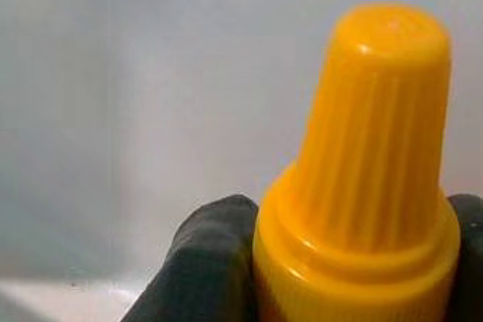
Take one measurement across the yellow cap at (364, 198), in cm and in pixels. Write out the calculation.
Real size ≈ 2.3 cm
Edge pixels: (273, 185), (451, 211)
Apparent size = √((451 - 273)² + (211 - 185)²) = 180 px
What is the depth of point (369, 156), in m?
0.062
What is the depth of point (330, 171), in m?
0.065
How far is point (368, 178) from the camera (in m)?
0.064
